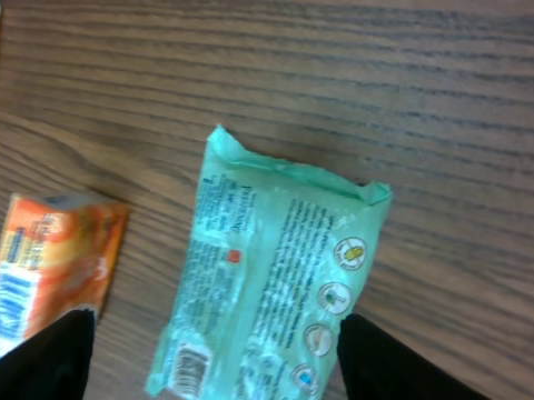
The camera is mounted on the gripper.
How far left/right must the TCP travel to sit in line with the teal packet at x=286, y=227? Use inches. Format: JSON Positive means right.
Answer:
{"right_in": 1.0}
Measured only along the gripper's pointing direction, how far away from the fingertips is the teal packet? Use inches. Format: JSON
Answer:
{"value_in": 2.0}
